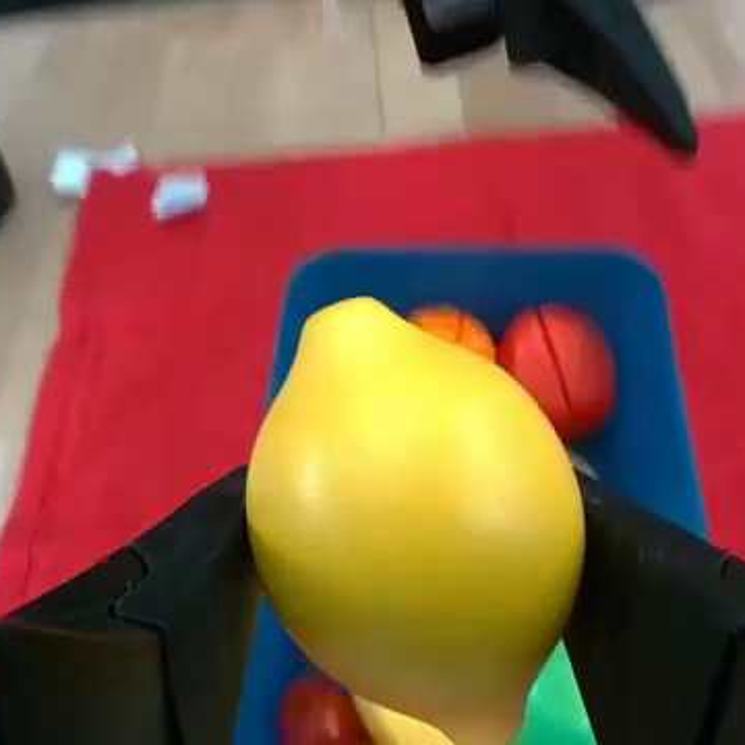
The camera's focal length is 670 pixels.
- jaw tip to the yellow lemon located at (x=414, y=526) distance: 3.3 cm
